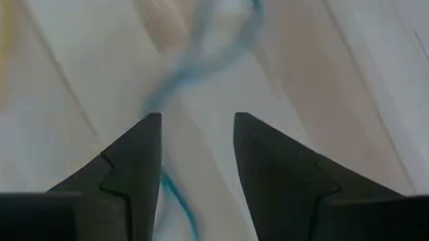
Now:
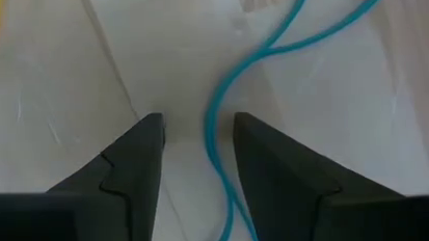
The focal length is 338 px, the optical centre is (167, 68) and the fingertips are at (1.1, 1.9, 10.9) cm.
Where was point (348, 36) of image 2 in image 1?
[238, 68]
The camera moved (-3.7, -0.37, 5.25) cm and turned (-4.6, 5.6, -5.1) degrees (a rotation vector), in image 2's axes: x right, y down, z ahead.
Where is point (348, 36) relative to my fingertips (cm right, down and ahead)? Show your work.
Same point in image 1: (238, 68)
Lens distortion: small
Without the rotation = (238, 68) rotated by (4.6, -5.6, 5.1) degrees = (205, 46)
Parallax in x = 205 - 348 = -143 px
Pixels from centre = 205 - 167 = 38 px
Depth = (focal length × move right - pixels from centre × move ahead) / parallax = (338 × (-3.7) - 38 × 5.25) / (-143) = (-1250.6 - 199.5) / (-143) = -1450.1 / (-143) = 10.1 cm
Right of the camera = (x - centre x) × depth / focal length = (348 - 167) × 10.1 / 338 = 5.4 cm
Down from the camera = (y - centre y) × depth / focal length = (36 - 68) × 10.1 / 338 = -1.0 cm
Offset = (right, down, depth) - fingertips = (5.4, -1.0, 10.1) - (1.1, 1.9, 10.9) = (4.3, -2.9, -0.8) cm
If I closed now, would that point be between the fingertips? no
